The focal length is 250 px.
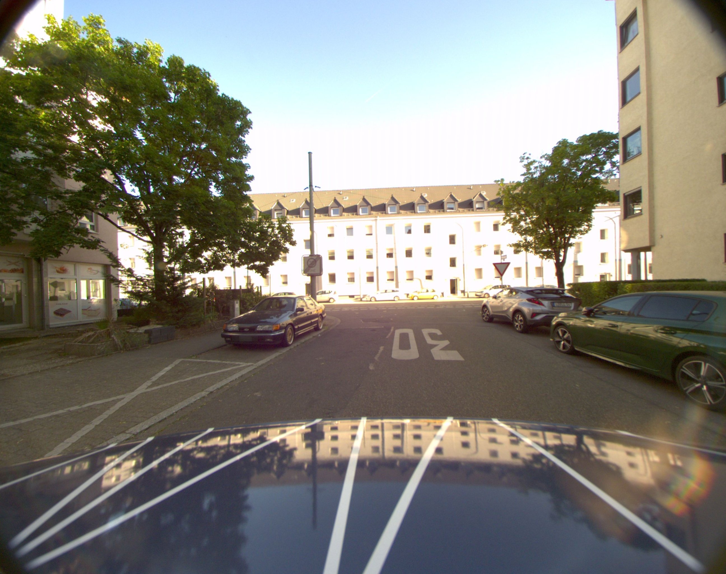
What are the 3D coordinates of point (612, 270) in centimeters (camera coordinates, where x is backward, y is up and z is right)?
(-3273, 250, 3189)

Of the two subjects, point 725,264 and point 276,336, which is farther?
point 725,264

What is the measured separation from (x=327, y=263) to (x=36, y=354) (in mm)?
28093

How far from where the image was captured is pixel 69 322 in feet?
40.4

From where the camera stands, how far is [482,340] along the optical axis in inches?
307

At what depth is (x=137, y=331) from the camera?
25.3 feet

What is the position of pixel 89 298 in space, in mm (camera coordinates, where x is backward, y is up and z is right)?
(-14246, -496, -15385)

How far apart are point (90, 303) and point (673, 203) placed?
2724cm

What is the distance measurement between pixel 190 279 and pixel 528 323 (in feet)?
35.4

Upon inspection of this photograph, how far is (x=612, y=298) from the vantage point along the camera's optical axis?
10071 mm

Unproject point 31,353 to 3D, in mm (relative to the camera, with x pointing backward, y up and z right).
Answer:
(-6693, -1654, -8745)

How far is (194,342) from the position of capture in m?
8.17

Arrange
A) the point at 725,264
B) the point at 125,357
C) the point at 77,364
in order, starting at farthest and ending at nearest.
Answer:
the point at 725,264 > the point at 125,357 > the point at 77,364

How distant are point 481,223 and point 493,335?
29.2 metres

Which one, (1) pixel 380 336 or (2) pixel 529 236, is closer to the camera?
(1) pixel 380 336

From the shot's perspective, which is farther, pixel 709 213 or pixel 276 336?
pixel 709 213

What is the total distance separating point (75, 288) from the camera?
14.6 metres

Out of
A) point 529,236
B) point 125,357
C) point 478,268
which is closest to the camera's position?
point 125,357

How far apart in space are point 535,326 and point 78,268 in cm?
2021

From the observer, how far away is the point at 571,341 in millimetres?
5470

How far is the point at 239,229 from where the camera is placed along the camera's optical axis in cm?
1209

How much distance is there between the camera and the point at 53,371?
5.43 metres

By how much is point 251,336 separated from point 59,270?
12.9m
